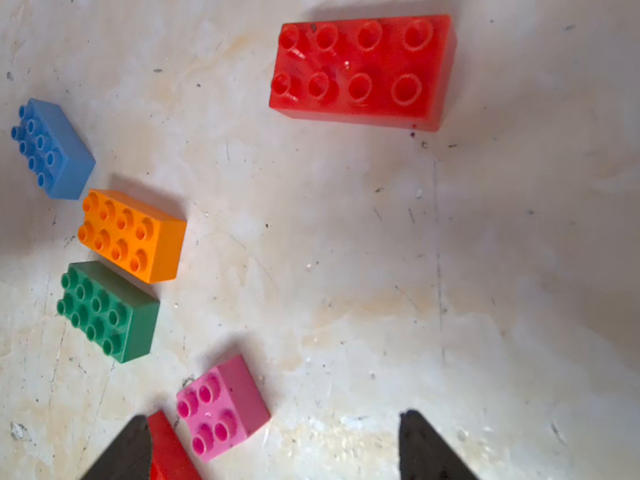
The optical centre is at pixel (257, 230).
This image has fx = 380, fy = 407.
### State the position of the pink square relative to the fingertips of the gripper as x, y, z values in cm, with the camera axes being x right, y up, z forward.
(-2.0, -2.8, 7.7)

